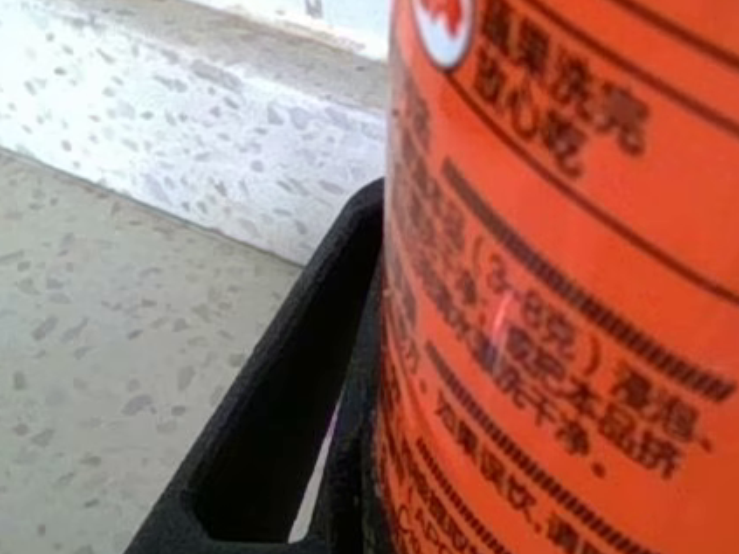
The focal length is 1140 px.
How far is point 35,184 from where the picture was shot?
9.81 inches

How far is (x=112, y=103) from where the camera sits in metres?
0.225

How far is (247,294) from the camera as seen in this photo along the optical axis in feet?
0.729

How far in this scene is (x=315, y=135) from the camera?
0.654ft

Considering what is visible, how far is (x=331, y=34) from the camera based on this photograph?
20.1 centimetres

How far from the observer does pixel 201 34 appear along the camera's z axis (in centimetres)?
20.8

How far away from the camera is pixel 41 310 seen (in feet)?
0.727

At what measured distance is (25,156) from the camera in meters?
0.254
